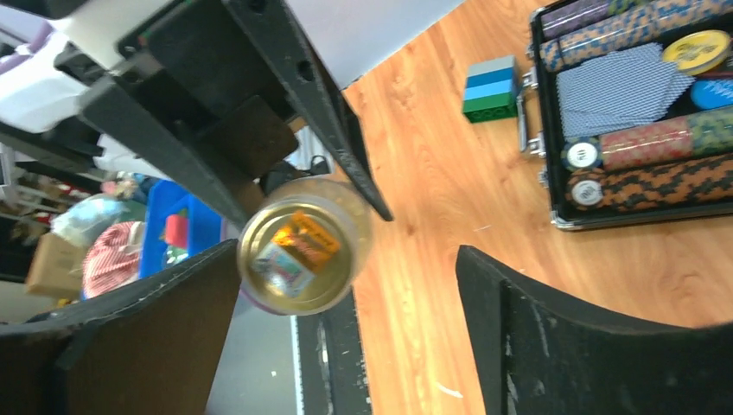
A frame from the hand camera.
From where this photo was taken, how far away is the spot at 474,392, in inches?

approx. 16.0 inches

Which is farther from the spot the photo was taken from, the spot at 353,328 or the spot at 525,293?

the spot at 353,328

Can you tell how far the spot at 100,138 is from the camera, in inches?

approx. 17.4 inches

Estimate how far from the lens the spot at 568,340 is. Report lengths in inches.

approx. 2.6 inches

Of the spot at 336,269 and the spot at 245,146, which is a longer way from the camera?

the spot at 245,146

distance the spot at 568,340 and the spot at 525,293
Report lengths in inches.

approx. 0.9 inches

